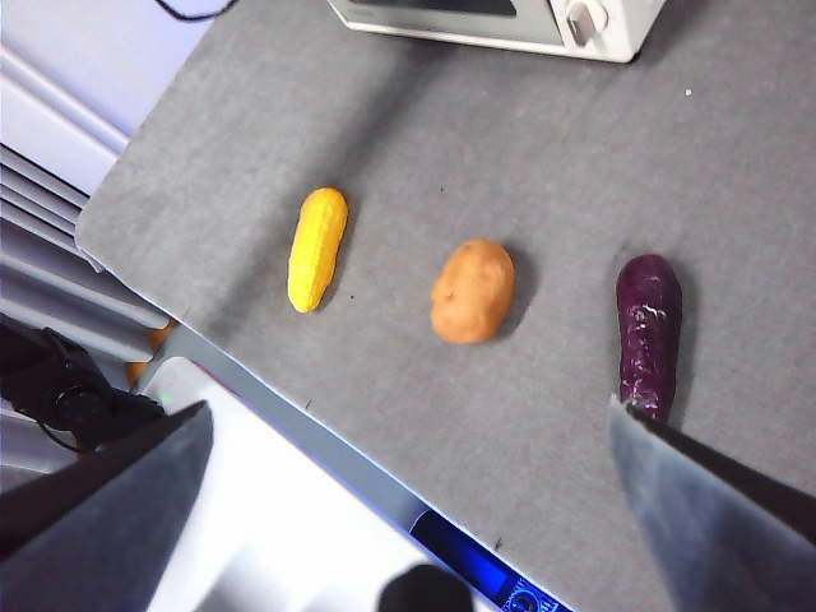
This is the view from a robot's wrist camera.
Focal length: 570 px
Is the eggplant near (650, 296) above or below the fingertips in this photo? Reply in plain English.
The eggplant near (650, 296) appears above the fingertips in the photo.
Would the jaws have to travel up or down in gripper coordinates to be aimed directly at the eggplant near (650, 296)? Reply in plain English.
For pointing at the eggplant near (650, 296), the required vertical shift in the tool frame is down.
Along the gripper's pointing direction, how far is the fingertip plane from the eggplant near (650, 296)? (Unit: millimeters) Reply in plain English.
Counting only the direction the gripper points, the eggplant near (650, 296) is ahead of the jaw tips by 263 mm.
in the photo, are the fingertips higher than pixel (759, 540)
Yes.
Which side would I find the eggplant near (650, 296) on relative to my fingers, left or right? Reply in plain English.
Relative to the gripper, the eggplant near (650, 296) is on the right.
